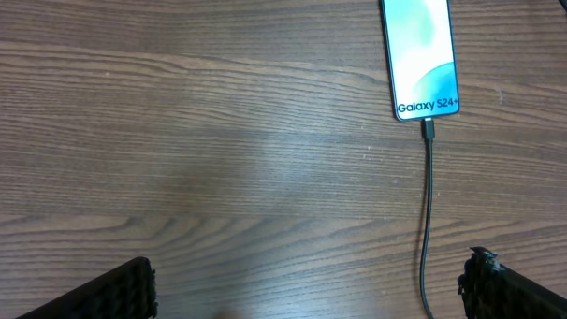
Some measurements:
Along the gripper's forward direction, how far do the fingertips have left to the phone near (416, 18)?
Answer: 11.5 in
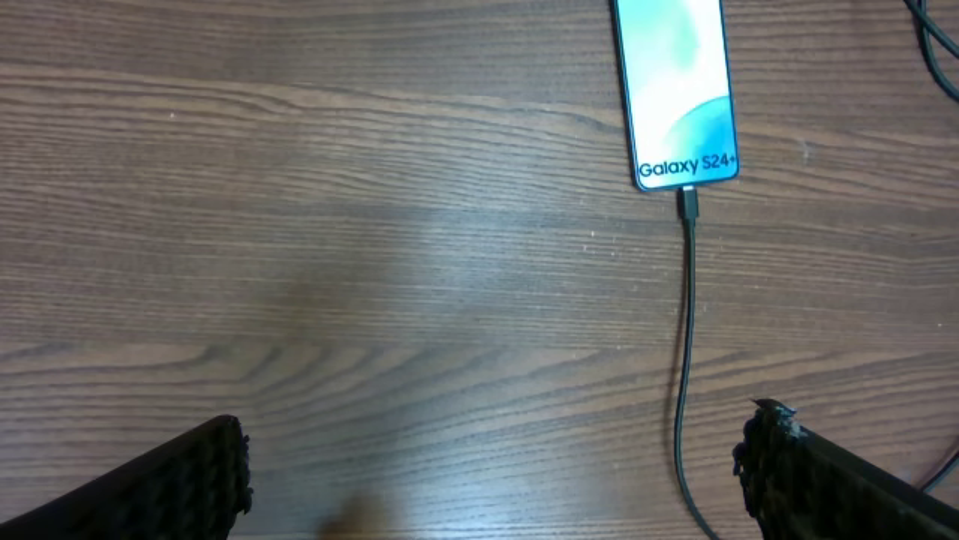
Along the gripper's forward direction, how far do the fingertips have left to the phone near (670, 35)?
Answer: 11.4 in
